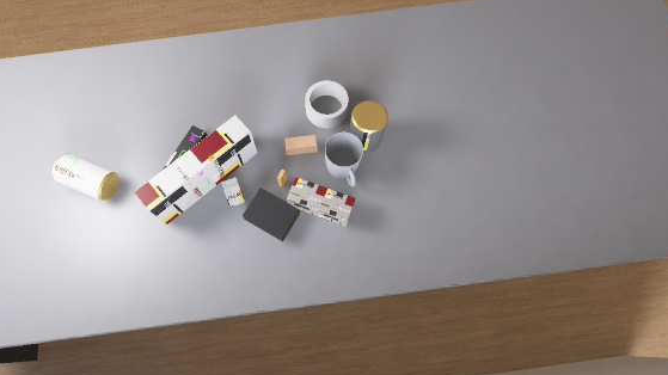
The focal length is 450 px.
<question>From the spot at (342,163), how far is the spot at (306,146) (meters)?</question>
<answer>0.088</answer>
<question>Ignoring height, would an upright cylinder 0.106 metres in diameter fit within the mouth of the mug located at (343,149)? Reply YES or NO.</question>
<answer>NO.</answer>
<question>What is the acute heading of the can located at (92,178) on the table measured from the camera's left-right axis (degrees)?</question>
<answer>21</answer>
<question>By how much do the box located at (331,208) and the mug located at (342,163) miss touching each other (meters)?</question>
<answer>0.025</answer>
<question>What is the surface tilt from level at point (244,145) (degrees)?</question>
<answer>89</answer>
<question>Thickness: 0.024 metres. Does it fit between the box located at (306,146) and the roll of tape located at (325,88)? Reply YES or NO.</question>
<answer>YES.</answer>
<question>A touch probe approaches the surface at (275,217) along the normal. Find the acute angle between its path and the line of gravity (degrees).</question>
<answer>0</answer>
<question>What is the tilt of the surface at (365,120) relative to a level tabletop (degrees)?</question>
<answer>0</answer>
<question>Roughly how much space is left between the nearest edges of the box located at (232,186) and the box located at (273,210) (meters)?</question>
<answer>0.020</answer>
